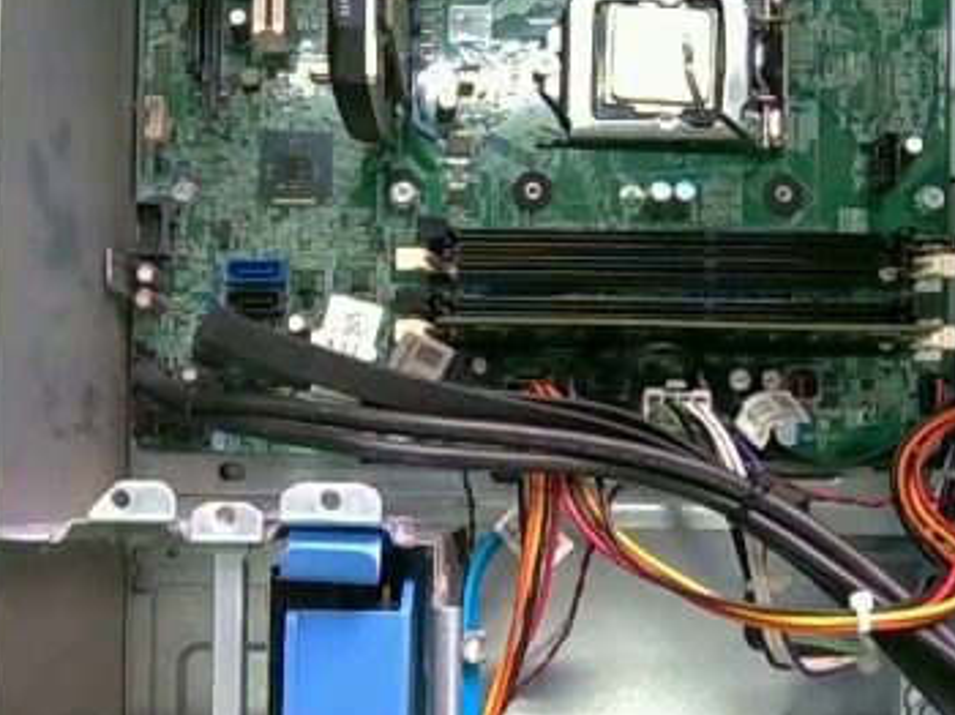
gripper aperture needed for the processor in inches? Number only. 1.4
